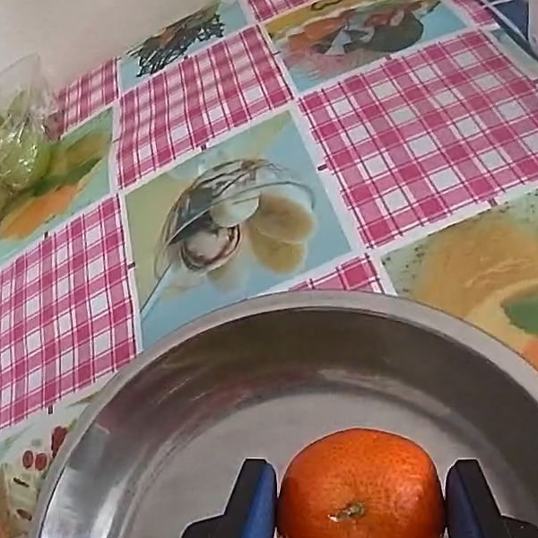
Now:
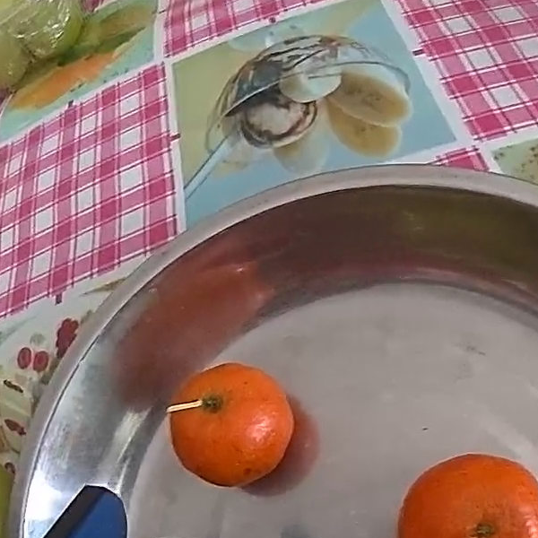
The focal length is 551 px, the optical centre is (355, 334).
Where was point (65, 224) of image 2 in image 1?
[51, 345]
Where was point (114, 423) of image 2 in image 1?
[96, 511]
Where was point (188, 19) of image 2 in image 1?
[136, 149]
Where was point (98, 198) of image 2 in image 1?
[74, 322]
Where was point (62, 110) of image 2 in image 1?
[39, 241]
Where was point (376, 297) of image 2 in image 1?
[285, 397]
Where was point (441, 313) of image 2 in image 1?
[336, 406]
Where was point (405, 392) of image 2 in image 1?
hidden
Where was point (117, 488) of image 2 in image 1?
out of view
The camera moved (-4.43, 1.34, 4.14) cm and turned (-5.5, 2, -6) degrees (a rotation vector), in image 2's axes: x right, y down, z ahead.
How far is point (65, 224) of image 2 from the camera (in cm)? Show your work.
In image 1: (51, 345)
Lens distortion: too large to triangulate
Depth by eye: about 23.1 cm
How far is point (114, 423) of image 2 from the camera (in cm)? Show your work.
In image 1: (96, 511)
Lens distortion: too large to triangulate
Depth by eye: about 17.2 cm
